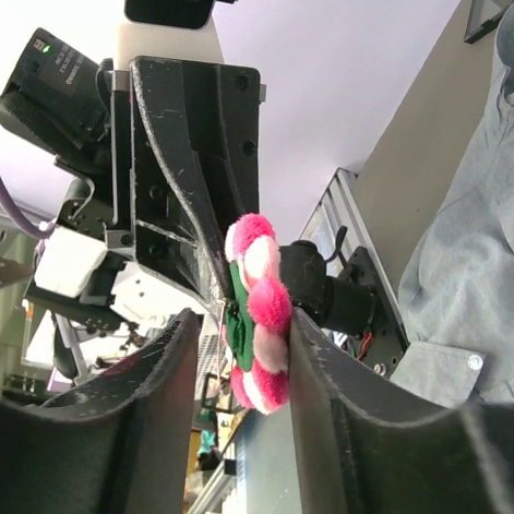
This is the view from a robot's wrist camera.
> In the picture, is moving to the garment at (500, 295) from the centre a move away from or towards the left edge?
away from
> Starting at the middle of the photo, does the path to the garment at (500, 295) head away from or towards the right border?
towards
